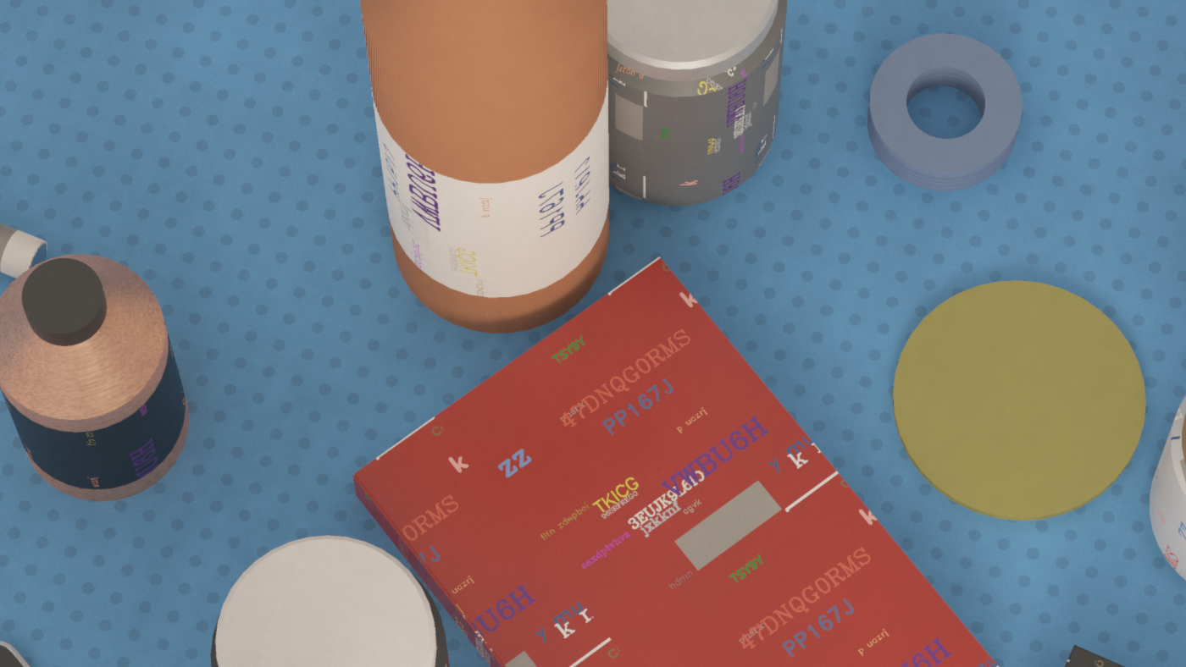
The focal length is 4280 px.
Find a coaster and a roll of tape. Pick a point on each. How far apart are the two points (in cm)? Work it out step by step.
Coaster: at (1018, 400), depth ≈ 169.9 cm
Roll of tape: at (960, 73), depth ≈ 173.7 cm
Offset in the image plane ≈ 13.4 cm
Depth offset = 173.7 - 169.9 = 3.8 cm
Straight-line distance = √(offset in the image plane² + depth offset²) = √(13.4² + 3.8²) = 13.9 cm
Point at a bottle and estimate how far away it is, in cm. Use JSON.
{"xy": [91, 377], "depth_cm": 159.2}
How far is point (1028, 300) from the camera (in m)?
1.714
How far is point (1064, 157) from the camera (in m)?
1.741
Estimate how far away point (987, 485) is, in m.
1.687
